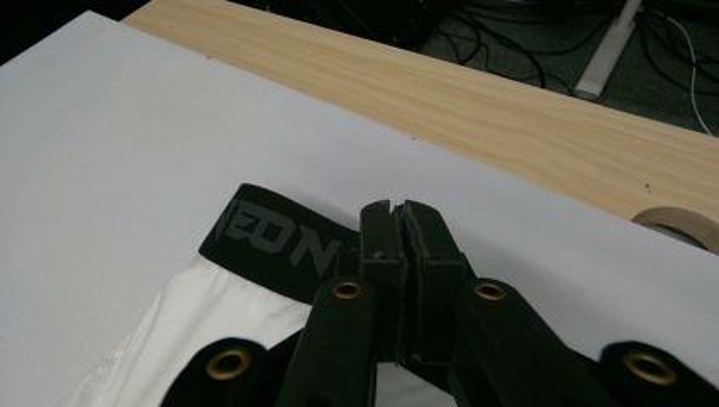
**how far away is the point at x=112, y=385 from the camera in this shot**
Approximately 17.0cm.

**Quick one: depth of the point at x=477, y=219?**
19.1cm.

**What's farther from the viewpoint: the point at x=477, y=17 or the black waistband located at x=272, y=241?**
Farther: the point at x=477, y=17

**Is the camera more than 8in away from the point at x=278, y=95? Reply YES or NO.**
YES

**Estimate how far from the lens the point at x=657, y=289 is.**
15.8cm or so.

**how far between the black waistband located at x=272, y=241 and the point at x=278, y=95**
Best guess: 12.9cm.

